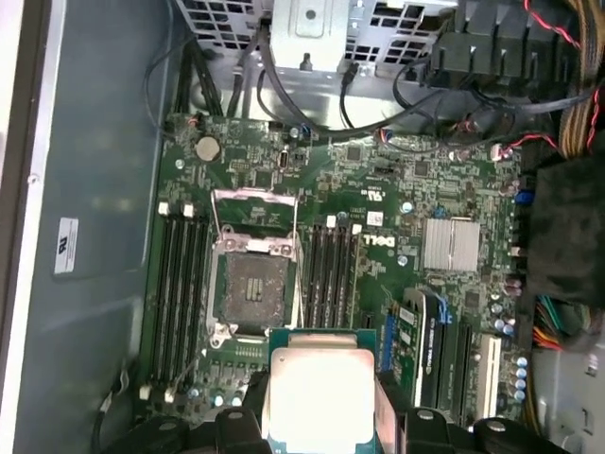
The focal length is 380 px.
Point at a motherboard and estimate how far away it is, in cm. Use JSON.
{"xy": [250, 229], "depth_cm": 31.5}
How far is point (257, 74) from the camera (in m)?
0.334
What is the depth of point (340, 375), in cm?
14.9
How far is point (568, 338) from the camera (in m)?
0.266
